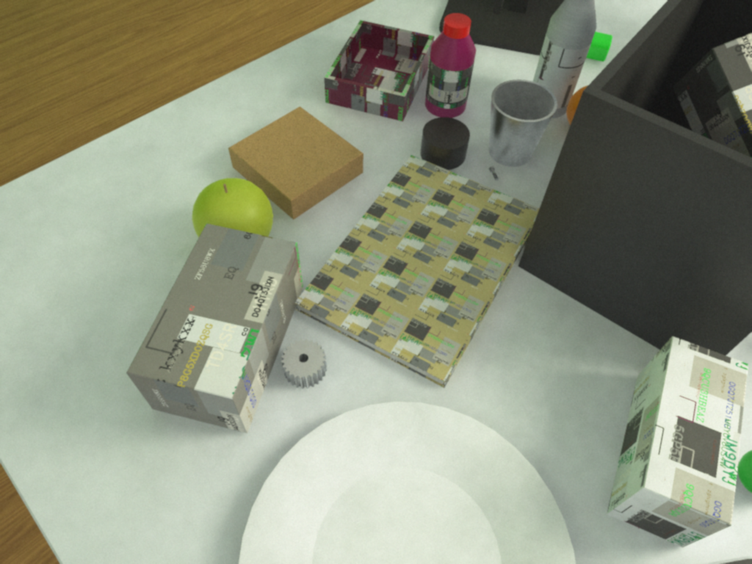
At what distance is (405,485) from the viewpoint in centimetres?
48.7

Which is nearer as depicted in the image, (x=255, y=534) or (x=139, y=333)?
(x=255, y=534)

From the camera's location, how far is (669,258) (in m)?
0.49

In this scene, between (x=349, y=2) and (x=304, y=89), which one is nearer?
(x=304, y=89)

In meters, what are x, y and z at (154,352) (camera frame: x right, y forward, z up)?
(-0.176, 0.473, -0.056)

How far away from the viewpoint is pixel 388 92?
71.8 cm

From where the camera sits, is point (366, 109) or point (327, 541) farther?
point (366, 109)

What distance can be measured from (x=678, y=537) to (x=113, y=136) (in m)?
0.71

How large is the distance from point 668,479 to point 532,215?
30.9 cm

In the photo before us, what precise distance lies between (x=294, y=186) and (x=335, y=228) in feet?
0.20

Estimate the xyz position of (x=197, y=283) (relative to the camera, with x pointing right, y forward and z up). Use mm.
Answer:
(-154, 512, -1)

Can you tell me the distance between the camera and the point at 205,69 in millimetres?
1766

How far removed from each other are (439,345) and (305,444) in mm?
151

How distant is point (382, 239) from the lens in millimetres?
621

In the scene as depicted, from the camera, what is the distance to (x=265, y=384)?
0.54m

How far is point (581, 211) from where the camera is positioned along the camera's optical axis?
0.52 meters

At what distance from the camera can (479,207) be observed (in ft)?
2.13

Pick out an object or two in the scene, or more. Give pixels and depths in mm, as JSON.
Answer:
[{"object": "box", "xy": [681, 444], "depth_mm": 438}]
